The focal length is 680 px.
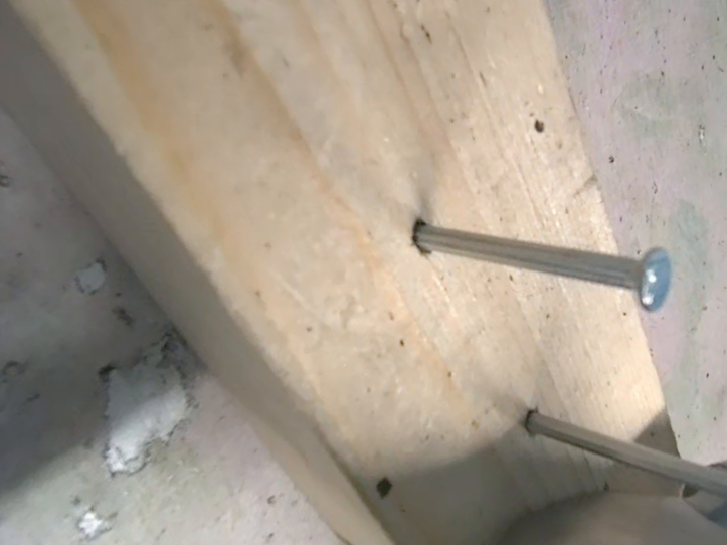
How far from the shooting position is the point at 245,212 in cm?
9.6

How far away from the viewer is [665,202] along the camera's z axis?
0.747 feet

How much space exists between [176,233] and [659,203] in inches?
7.31

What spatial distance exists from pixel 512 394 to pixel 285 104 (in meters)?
0.07

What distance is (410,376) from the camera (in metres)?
0.12

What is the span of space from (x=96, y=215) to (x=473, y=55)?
2.62 inches

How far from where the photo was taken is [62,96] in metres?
0.09

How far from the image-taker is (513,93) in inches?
4.76

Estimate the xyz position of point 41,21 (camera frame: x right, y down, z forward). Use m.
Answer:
(-0.034, -0.026, 0.081)

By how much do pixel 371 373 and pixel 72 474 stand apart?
2.18 inches

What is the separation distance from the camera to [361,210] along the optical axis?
0.349 feet

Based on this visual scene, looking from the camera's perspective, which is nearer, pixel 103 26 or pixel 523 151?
pixel 103 26

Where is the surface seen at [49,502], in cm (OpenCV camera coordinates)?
(-5.1, 3.6, 12.6)

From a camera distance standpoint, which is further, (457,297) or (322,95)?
(457,297)

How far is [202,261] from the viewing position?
0.311ft

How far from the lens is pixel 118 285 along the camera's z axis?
12.8 cm

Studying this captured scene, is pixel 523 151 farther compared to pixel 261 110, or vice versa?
pixel 523 151

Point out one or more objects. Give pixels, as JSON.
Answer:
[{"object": "nail", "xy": [633, 459]}]
